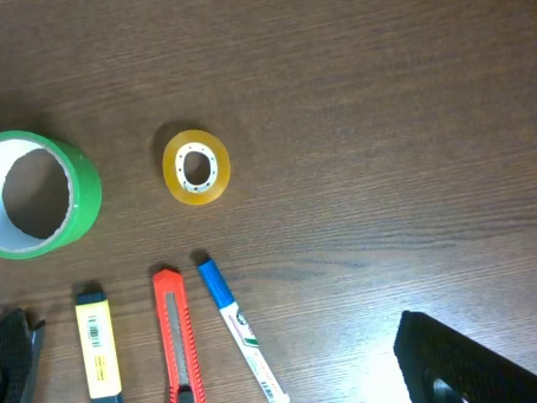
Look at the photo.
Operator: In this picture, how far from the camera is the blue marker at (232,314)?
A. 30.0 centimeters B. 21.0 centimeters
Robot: A.
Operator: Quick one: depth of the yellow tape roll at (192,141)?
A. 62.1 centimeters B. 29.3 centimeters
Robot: B.
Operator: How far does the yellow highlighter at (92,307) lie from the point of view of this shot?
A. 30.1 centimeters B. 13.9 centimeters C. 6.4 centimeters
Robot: A.
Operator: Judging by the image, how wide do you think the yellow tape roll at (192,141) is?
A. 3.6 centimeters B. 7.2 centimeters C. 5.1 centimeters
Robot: C.
